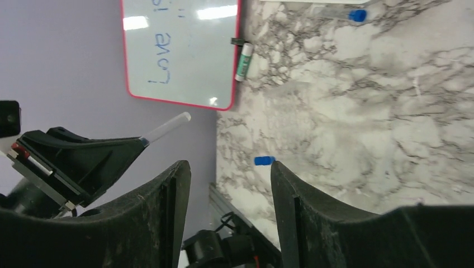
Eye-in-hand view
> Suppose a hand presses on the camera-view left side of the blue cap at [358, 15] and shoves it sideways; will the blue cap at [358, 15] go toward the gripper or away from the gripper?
Away from the gripper
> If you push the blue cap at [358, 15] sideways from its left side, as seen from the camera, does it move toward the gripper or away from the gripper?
Away from the gripper
